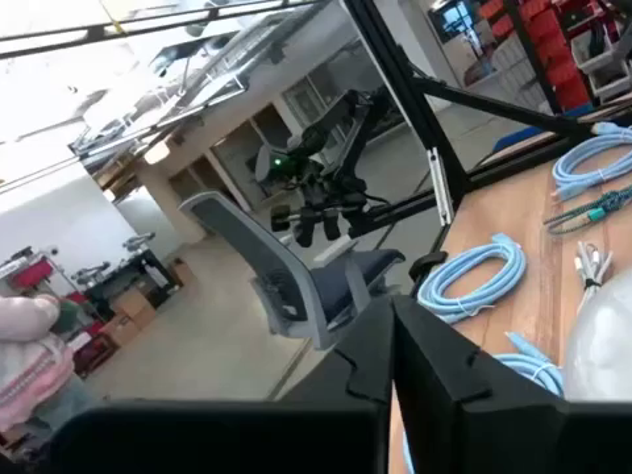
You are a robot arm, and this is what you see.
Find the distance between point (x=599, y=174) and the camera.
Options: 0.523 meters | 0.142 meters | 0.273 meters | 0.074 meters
0.523 meters
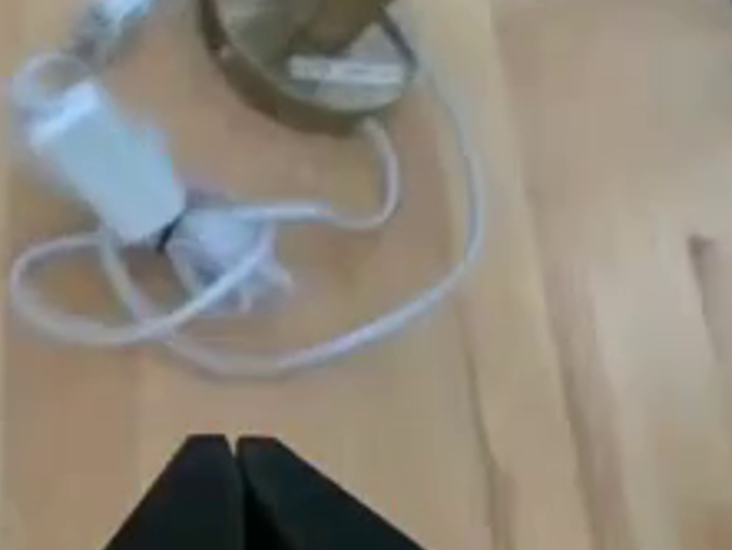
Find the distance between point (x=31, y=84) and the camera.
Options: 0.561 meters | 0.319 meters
0.319 meters
